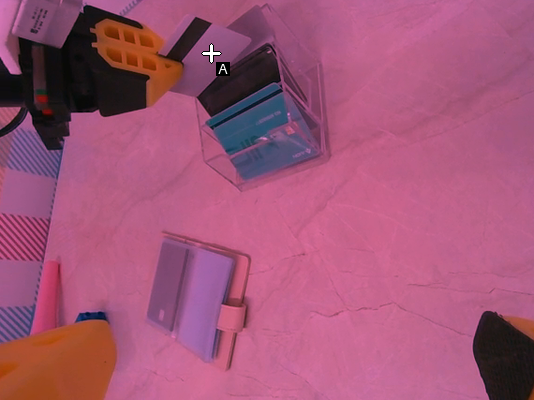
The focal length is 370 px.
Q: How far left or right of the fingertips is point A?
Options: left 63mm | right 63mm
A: left 63mm
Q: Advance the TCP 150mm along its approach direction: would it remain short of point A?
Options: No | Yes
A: Yes
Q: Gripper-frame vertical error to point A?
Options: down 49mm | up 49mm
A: up 49mm
